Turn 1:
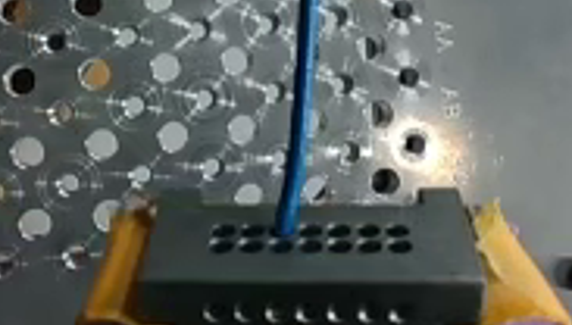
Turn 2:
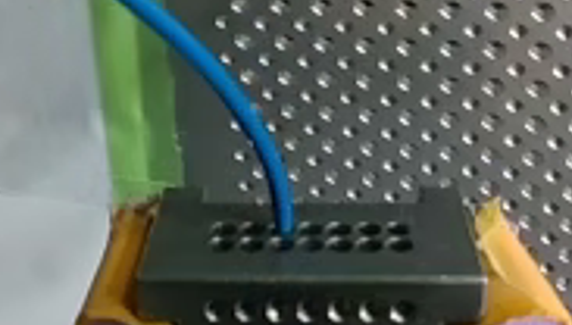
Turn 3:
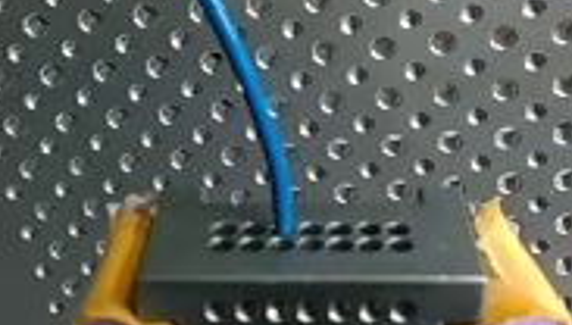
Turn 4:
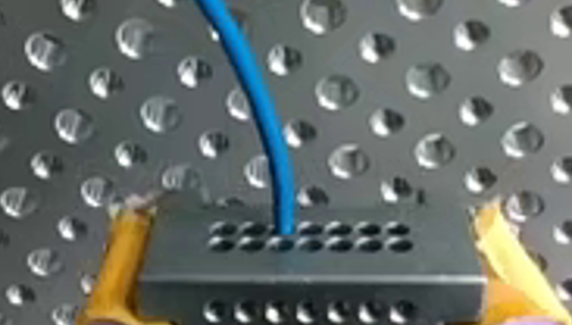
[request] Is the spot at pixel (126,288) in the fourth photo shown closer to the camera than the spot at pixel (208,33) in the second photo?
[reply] Yes.
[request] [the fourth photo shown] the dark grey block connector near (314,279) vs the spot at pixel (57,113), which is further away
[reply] spot at pixel (57,113)
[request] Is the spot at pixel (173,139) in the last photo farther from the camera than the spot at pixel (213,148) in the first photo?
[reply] No.
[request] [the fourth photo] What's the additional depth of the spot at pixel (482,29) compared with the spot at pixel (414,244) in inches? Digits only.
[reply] 3.3
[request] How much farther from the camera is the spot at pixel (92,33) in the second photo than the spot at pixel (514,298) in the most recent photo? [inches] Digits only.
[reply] 14.4
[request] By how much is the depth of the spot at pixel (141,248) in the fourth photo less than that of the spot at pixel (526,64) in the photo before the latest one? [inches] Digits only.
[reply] 7.7
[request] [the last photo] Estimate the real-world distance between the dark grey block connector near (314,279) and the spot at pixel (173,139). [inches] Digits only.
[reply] 4.4
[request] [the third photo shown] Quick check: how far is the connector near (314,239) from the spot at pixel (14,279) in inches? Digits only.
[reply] 12.1
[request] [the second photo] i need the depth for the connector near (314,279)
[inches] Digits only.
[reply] 4.4
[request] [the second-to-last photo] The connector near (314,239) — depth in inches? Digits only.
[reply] 4.7
